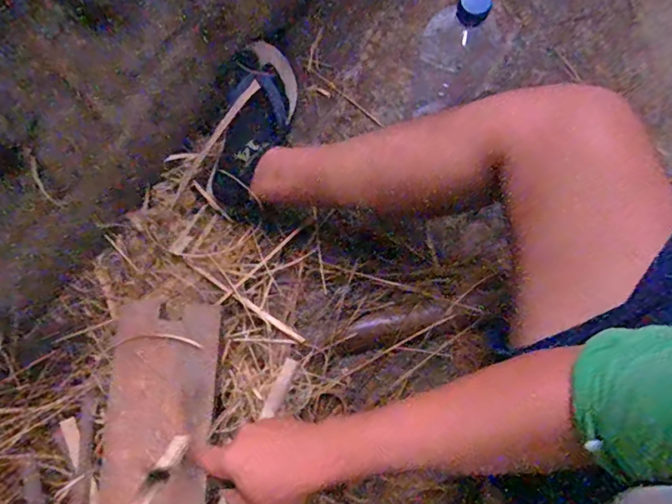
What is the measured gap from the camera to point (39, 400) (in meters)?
0.669

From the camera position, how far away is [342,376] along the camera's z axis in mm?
696

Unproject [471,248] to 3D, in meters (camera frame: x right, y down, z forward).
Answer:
(0.201, -0.005, 0.705)

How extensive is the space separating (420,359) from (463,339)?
0.070 meters

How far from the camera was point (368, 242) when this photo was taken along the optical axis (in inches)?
29.00

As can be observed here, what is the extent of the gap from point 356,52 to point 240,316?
1.608ft

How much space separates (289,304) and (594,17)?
0.735 metres

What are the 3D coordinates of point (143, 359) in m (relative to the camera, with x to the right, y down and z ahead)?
(-0.247, 0.139, 0.614)

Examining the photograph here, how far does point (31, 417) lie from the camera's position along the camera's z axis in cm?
65.6

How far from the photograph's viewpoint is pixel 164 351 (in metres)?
0.621

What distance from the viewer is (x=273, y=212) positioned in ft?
2.411

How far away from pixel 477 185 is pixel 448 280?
0.148 m

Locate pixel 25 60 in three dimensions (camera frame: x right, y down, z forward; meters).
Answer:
(-0.385, -0.238, 0.595)

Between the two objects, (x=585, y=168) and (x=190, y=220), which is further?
(x=190, y=220)

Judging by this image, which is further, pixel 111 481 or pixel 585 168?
pixel 111 481

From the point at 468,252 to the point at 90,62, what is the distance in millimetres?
582

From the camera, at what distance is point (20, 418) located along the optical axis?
65.2 centimetres

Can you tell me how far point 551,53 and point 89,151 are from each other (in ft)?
2.574

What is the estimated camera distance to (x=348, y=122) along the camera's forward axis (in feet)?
2.629

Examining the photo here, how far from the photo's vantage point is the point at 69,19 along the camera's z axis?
0.593 meters

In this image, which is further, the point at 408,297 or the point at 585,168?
the point at 408,297
